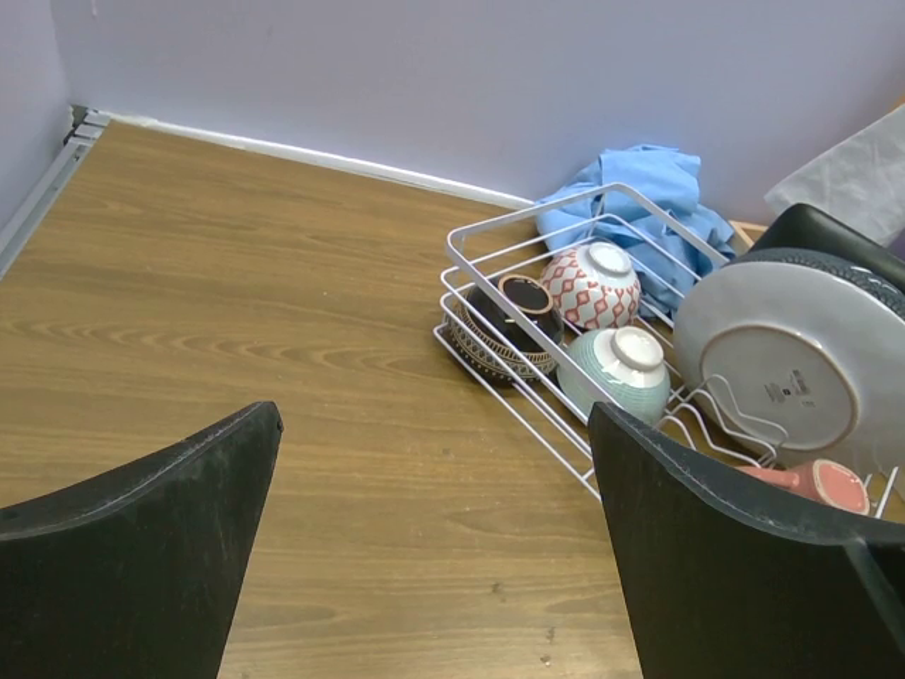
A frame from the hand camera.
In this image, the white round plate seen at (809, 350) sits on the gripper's right.
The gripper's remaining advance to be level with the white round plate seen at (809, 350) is 7 in.
